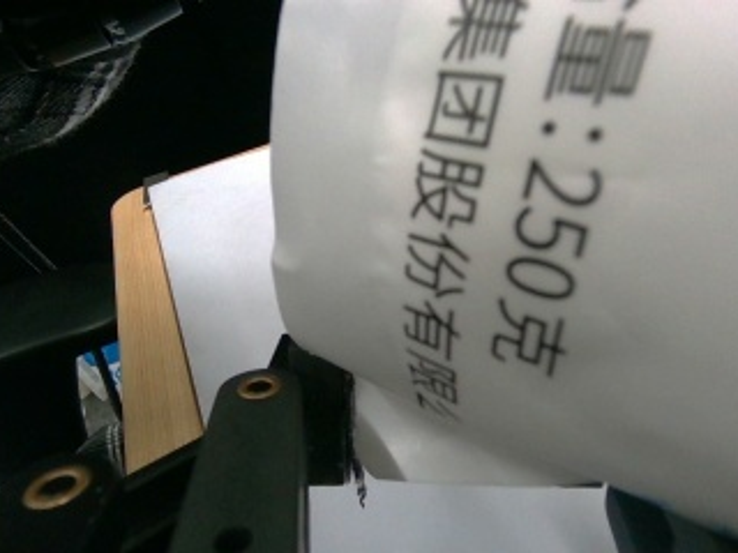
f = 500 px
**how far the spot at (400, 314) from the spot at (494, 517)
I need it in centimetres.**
13.0cm

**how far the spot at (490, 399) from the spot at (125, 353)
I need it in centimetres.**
27.1cm

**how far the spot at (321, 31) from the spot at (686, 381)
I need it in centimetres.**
5.6cm

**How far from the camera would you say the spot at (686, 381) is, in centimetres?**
4.5cm

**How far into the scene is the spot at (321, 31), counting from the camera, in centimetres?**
6.2cm

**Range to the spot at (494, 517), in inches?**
6.4in

